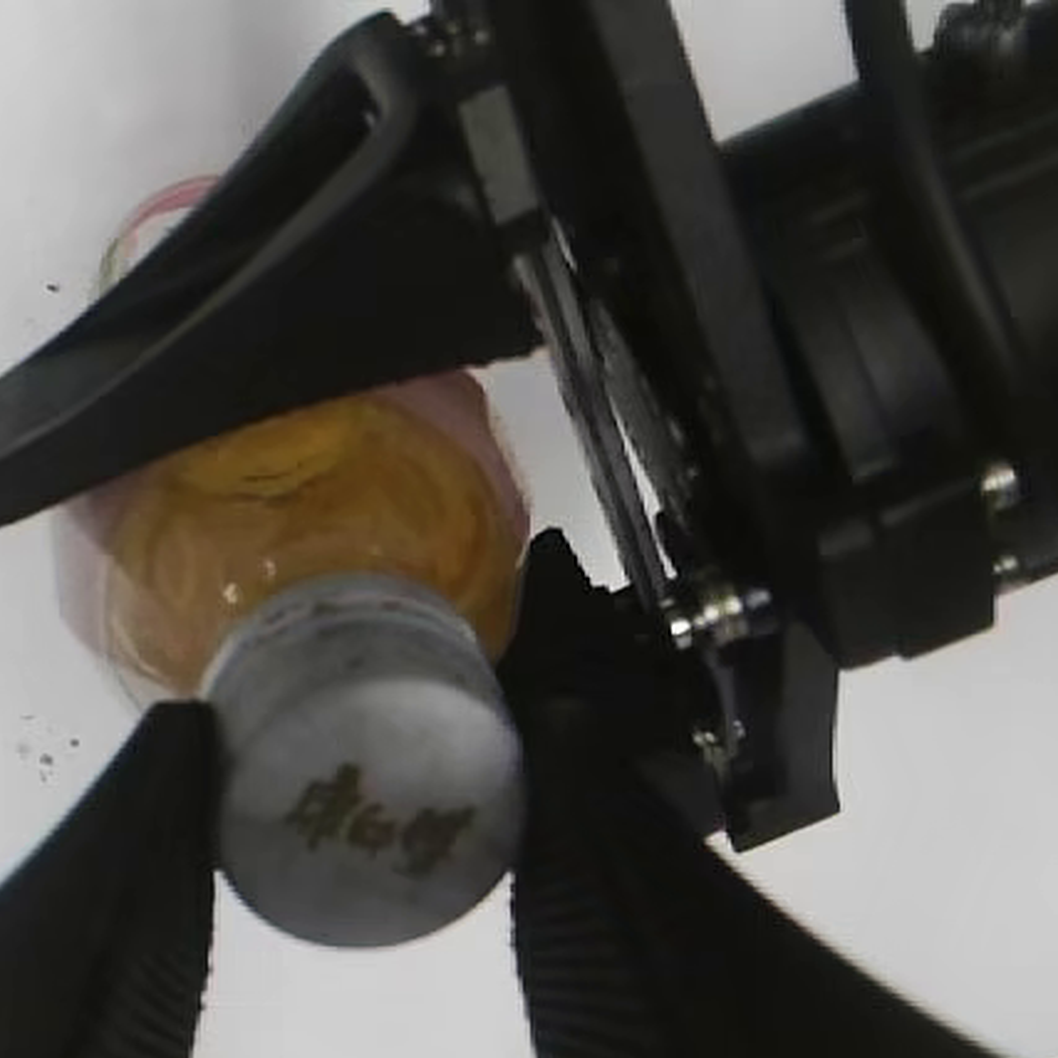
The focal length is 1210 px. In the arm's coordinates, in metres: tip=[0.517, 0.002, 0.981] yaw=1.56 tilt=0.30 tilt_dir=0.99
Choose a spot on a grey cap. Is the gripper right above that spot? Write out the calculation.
Grey cap: pixel (365, 794)
Going straight down, the gripper lands at: (370, 805)
Error right in the picture ~ -0.003 m
Error up in the picture ~ 0.010 m
Picture right, in the arm's axes = (cos(yaw), sin(yaw)) = (cos(1.56), sin(1.56)) = (0.011, 1.000)
Picture up, in the arm's axes = (-sin(yaw), cos(yaw)) = (-1.000, 0.011)
Move = error right * picture right + error up * picture up = -0.003 * (0.011, 1.000) + 0.010 * (-1.000, 0.011) = (-0.010, -0.003) m
Goal = tip + move = (0.517, 0.002) + (-0.010, -0.003) = (0.507, -0.001) m
Length of the move = sqrt((-0.010)**2 + (-0.003)**2) = 0.010 m
Lined up (within 0.02 m)? 0.010 < 0.02, so yes
